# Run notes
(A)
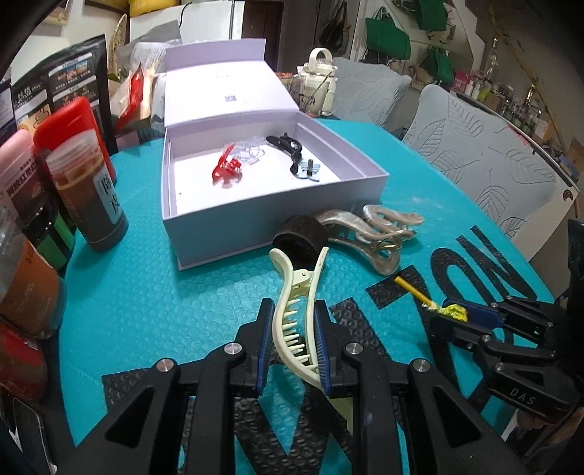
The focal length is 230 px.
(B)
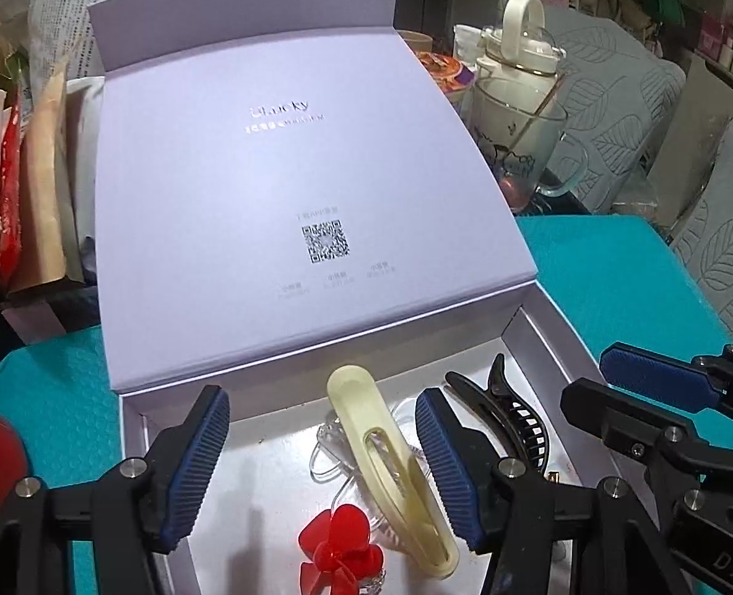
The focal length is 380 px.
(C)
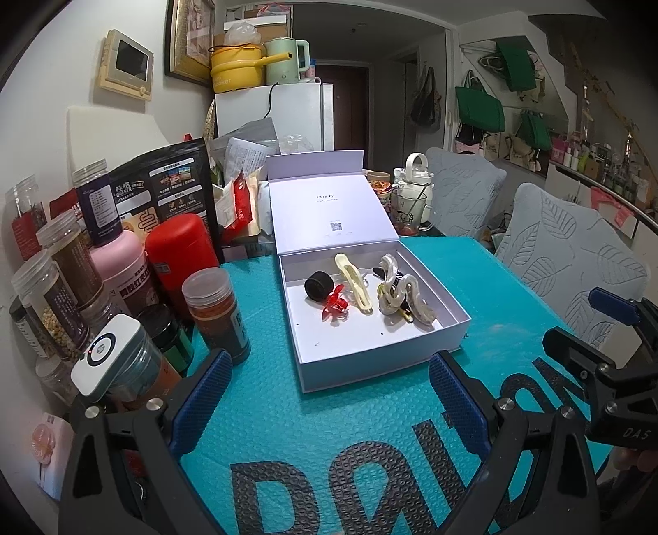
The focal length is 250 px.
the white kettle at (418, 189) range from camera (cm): 59.3
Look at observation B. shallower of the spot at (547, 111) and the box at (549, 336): box at (549, 336)
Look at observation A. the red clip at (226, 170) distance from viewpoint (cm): 26.0
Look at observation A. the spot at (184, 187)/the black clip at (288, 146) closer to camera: spot at (184, 187)
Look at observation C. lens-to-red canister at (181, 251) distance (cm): 30.1
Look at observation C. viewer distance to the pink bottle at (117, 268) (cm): 24.9
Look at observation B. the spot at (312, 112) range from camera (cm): 19.7
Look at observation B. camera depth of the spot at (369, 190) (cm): 18.7
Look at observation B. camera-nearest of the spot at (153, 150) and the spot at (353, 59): spot at (153, 150)
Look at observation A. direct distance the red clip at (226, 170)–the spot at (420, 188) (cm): 29.9
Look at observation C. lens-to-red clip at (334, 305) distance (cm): 36.7
